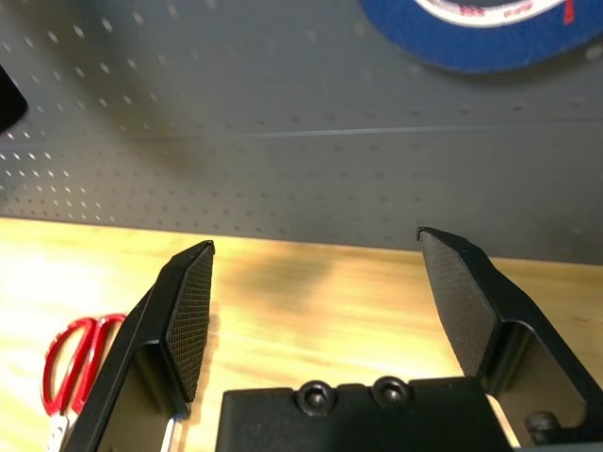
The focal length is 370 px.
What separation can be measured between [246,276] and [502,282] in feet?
0.856

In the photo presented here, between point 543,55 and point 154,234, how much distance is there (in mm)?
352

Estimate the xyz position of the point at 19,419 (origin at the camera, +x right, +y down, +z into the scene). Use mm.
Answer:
(-226, 156, 298)

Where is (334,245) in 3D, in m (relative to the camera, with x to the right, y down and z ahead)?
(0.033, 0.016, 0.331)

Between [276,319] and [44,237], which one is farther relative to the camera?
[44,237]

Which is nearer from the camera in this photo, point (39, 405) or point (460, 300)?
point (460, 300)

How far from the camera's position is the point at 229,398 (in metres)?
0.067

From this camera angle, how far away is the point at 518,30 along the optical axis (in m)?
0.153

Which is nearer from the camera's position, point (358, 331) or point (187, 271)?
point (187, 271)

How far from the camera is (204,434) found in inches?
10.34

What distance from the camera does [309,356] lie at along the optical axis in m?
0.281

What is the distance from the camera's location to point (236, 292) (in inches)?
12.83

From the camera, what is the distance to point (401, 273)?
305 mm

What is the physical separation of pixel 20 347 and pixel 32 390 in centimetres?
5.2

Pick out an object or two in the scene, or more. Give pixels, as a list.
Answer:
- blue tape ring (490, 39)
- red-handled scissors (71, 362)

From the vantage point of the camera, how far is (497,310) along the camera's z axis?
0.084 m

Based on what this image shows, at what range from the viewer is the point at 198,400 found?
279 millimetres

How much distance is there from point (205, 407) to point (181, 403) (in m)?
0.208
